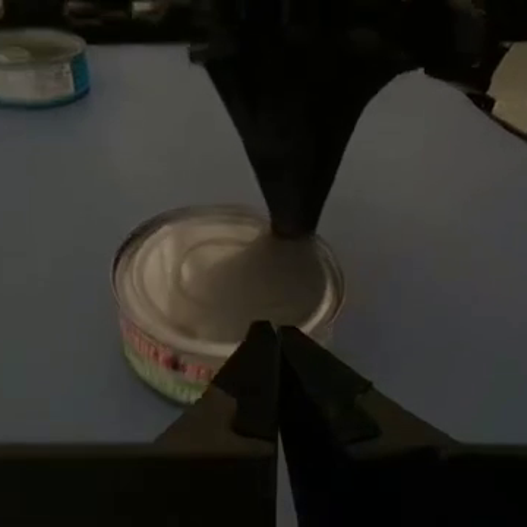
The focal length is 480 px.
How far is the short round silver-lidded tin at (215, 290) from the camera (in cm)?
18.5
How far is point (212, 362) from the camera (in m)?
0.148
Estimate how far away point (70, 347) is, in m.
0.184
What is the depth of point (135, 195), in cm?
26.9
